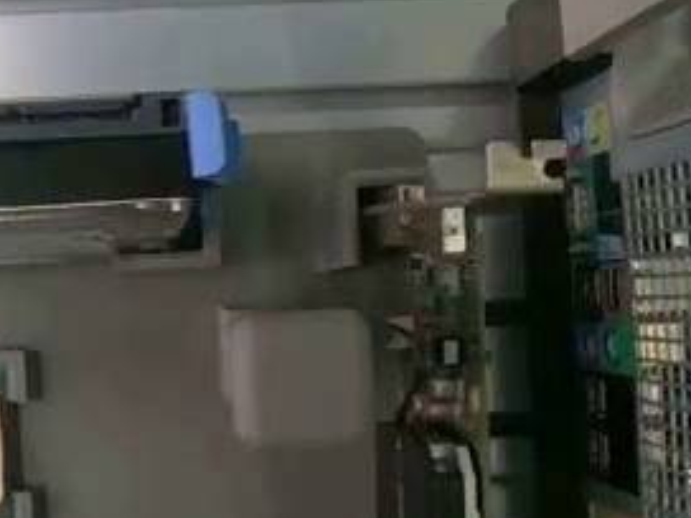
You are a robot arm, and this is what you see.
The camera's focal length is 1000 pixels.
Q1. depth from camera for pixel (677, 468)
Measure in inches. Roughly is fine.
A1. 12 in

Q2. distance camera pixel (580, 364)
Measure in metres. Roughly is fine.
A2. 0.35 m

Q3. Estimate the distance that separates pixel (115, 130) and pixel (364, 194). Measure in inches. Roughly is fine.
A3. 6 in

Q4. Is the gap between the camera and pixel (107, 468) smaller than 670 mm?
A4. yes

